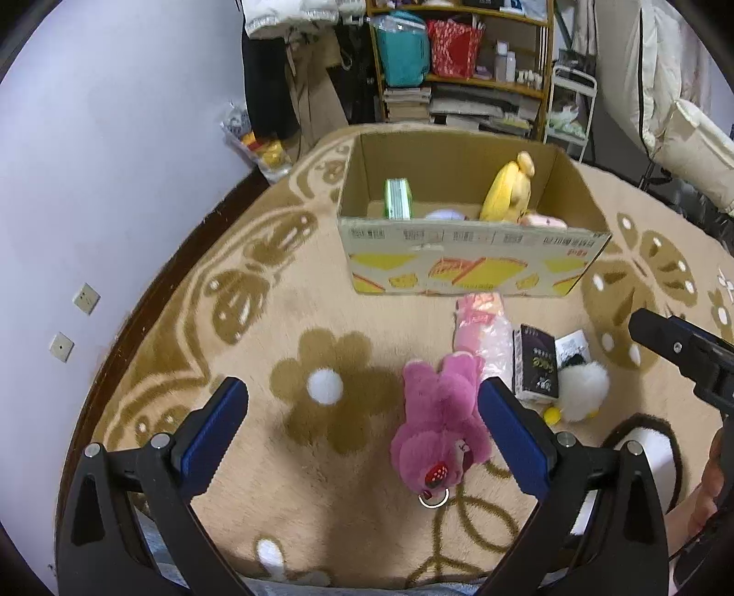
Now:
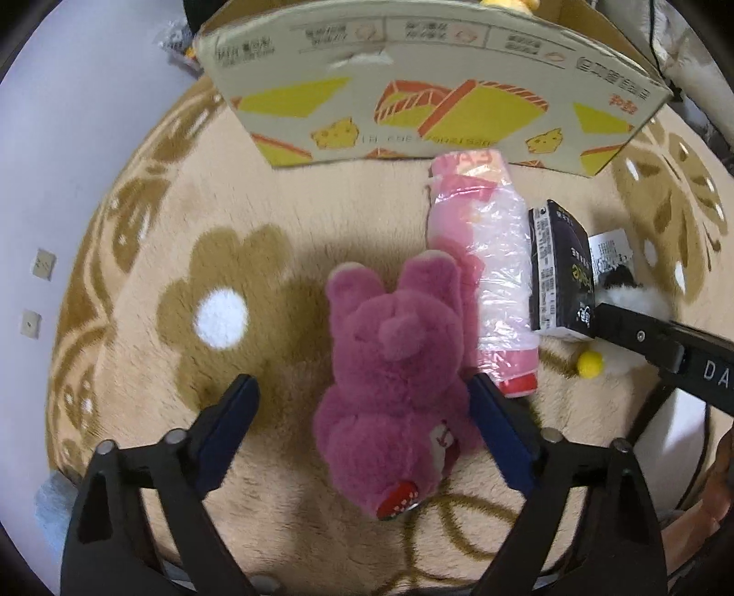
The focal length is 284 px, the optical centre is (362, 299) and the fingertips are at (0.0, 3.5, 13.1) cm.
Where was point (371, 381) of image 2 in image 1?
[426, 414]
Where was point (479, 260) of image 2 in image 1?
[482, 358]
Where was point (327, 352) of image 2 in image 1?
[396, 407]
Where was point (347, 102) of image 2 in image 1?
[414, 266]
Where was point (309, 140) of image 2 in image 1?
[387, 281]
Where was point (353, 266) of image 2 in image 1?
[418, 360]
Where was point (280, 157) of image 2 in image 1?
[365, 288]
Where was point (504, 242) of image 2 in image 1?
[497, 348]
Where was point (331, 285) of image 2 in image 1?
[405, 370]
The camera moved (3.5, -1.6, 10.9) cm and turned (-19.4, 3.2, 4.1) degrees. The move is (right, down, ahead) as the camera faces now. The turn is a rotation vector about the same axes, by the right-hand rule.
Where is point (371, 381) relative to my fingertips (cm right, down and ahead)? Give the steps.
In image 1: (426, 414)
Lens distortion: too large to triangulate
Estimated depth ≈ 9.8 cm
Right of the camera = (x - centre x) × depth / focal length = (371 - 362) × 9.8 / 284 = 0.3 cm
Down from the camera = (y - centre y) × depth / focal length = (381 - 299) × 9.8 / 284 = 2.8 cm
From the fingertips = (right, down, depth) - fingertips = (0.3, 2.8, 9.8) - (0.0, 3.5, 13.1) = (0.3, -0.7, -3.3) cm
Would the fingertips close on that exact spot? maybe
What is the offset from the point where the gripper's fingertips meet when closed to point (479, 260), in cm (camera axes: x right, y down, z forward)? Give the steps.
In image 1: (482, 358)
Lens distortion: too large to triangulate
Estimated depth ≈ 12.5 cm
Right of the camera ≈ 5.5 cm
Down from the camera ≈ -1.8 cm
From the fingertips = (right, down, depth) - fingertips = (5.5, -1.8, 12.5) - (0.0, 3.5, 13.1) = (5.5, -5.3, -0.6) cm
Would the fingertips close on that exact spot? no
